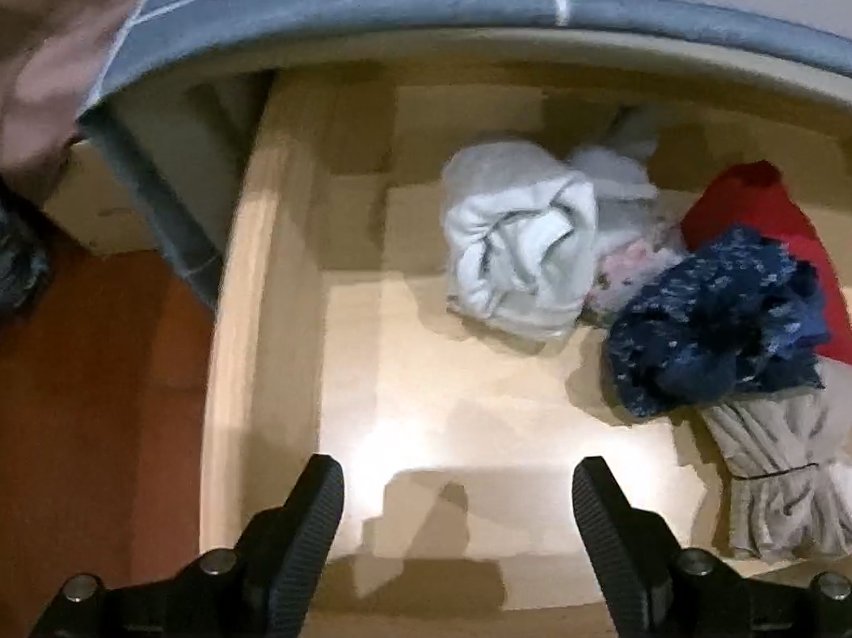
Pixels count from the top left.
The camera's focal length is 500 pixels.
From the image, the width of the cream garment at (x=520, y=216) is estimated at six centimetres.
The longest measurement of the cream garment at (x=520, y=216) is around eight centimetres.
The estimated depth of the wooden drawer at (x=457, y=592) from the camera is twenty centimetres.
